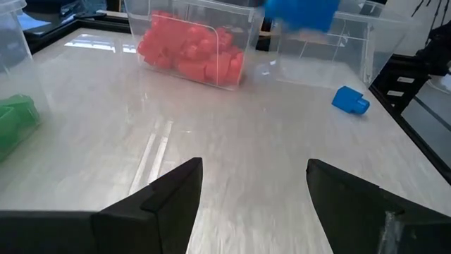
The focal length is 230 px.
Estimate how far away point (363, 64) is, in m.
0.453
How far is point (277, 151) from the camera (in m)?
0.324
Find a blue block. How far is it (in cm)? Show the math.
Position in the image: (348, 101)
Edge pixels: (336, 94), (366, 109)
Size in pixels = sqrt((366 - 336)^2 + (109 - 94)^2) = 34 px
True size: about 5.8 cm
Distance from the camera = focal length * true size / size in pixels = 230 * 5.8 / 34 = 39.2 cm
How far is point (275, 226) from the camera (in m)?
0.239
